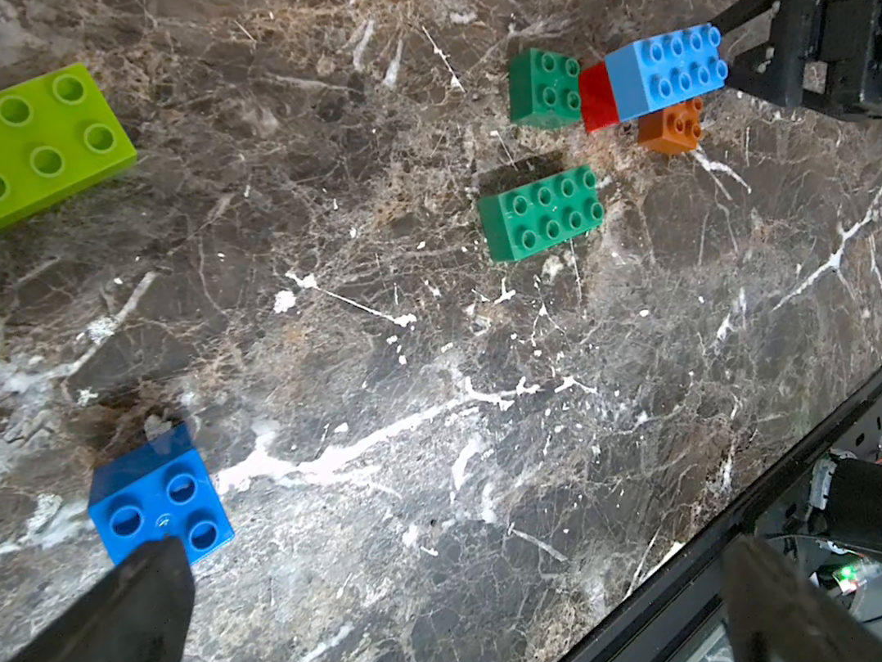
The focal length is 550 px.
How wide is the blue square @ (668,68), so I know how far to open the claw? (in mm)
32 mm.
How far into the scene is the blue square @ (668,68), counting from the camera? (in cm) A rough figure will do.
27 cm.
